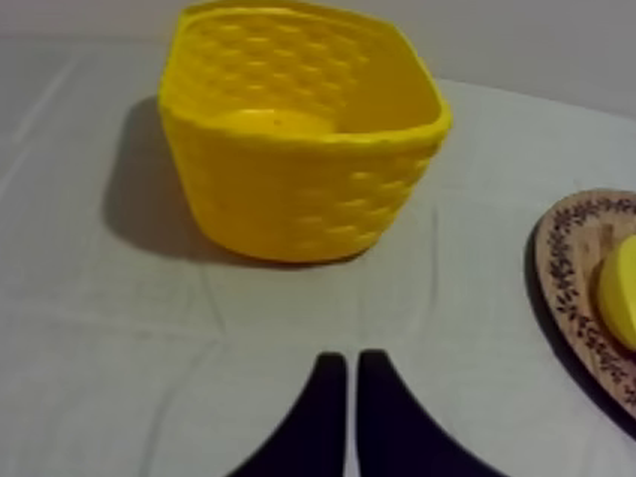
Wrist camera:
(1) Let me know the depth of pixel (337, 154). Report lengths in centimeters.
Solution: 32.6 cm
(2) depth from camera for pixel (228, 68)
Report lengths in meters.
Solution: 0.504 m
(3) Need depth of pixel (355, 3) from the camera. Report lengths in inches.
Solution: 25.0 in
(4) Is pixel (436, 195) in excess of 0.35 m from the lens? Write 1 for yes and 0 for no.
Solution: 1
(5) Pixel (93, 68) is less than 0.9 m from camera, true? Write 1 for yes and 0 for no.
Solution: 1
